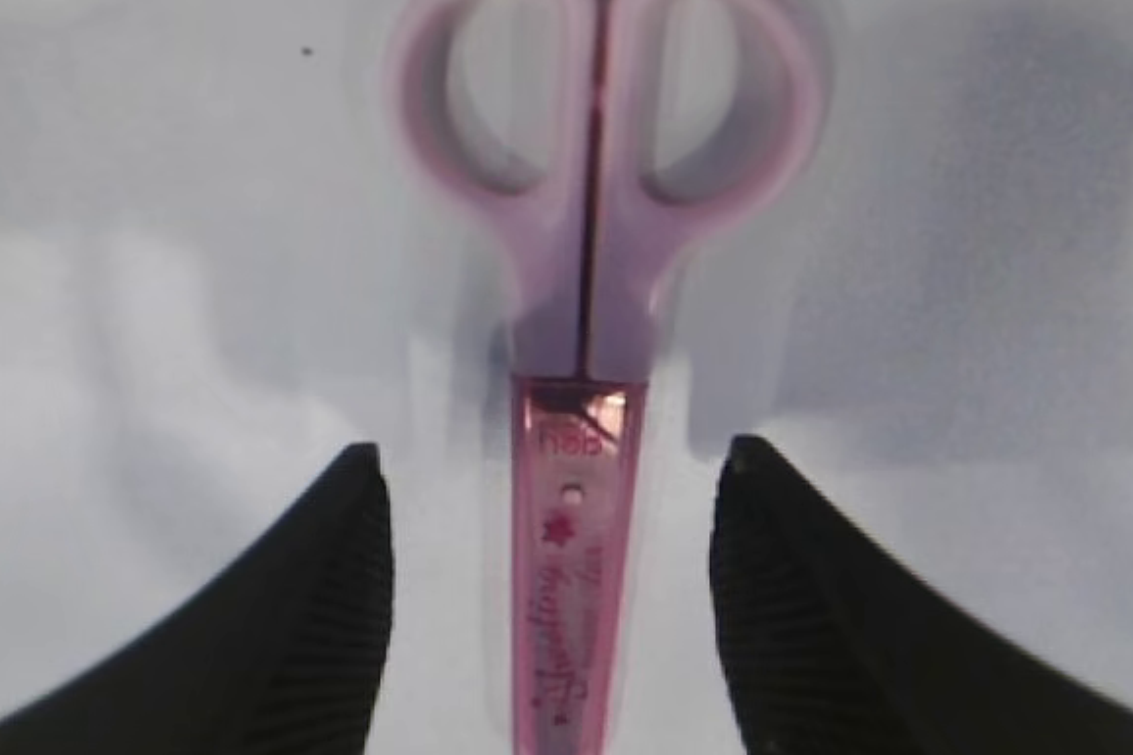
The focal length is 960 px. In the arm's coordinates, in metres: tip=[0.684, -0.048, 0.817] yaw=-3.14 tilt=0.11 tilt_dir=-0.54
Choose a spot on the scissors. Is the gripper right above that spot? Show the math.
Scissors: at (589, 420)
Going straight down, the gripper lands at: (551, 422)
Offset right in the picture ~ 0.005 m
Offset up in the picture ~ 0.000 m
Picture right, in the arm's axes = (cos(yaw), sin(yaw)) = (cos(-3.14), sin(-3.14)) = (-1.000, -0.002)
Picture up, in the arm's axes = (-sin(yaw), cos(yaw)) = (0.002, -1.000)
Move = offset right * picture right + offset up * picture up = 0.005 * (-1.000, -0.002) + 0.000 * (0.002, -1.000) = (-0.005, 0.000) m
Target = tip + move = (0.684, -0.048) + (-0.005, 0.000) = (0.679, -0.048) m
Length of the move = sqrt((-0.005)**2 + 0.000**2) = 0.005 m
Lined up (within 0.02 m)? 0.005 < 0.02, so yes
